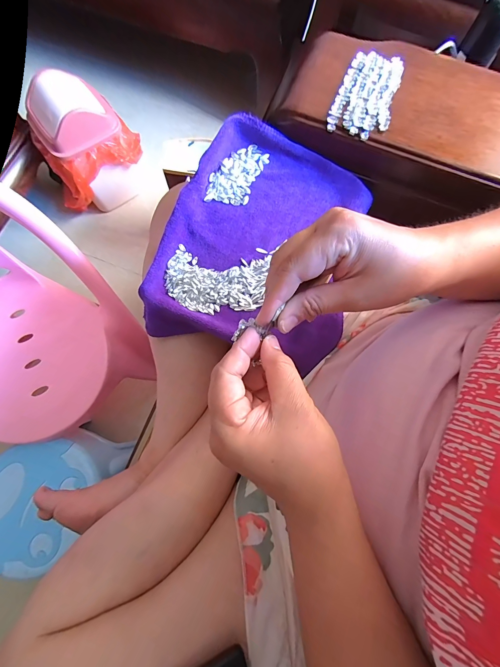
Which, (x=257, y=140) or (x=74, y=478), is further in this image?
(x=74, y=478)

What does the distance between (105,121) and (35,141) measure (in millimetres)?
223

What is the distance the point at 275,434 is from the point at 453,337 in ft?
0.559

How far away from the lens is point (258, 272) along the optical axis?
33.2 cm

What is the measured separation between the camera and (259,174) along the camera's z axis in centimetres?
34.6

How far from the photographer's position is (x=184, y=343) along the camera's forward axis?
1.182 feet

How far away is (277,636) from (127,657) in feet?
0.403

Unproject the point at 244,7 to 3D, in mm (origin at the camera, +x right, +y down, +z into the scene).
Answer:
(-16, -886, 787)

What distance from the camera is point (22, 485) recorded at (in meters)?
0.599

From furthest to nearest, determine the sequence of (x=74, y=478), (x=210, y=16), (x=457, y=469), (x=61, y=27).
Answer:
(x=61, y=27)
(x=210, y=16)
(x=74, y=478)
(x=457, y=469)

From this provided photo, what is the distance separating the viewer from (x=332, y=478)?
0.164 meters

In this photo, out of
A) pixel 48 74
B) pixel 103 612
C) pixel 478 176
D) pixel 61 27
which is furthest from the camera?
pixel 61 27

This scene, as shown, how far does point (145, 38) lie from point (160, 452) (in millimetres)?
1261

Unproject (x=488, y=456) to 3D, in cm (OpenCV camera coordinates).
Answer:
(12.6, 6.5, 15.3)

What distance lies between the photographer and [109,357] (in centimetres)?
64.0

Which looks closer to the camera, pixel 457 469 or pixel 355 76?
pixel 457 469

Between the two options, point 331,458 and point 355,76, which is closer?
point 331,458

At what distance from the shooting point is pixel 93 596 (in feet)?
0.810

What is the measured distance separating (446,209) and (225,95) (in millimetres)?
1098

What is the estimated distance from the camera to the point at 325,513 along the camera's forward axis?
163 mm

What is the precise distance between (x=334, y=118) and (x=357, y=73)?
72 millimetres

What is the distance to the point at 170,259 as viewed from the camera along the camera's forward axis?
0.321 metres

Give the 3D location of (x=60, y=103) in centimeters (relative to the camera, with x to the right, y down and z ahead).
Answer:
(-47.0, -57.1, 72.0)
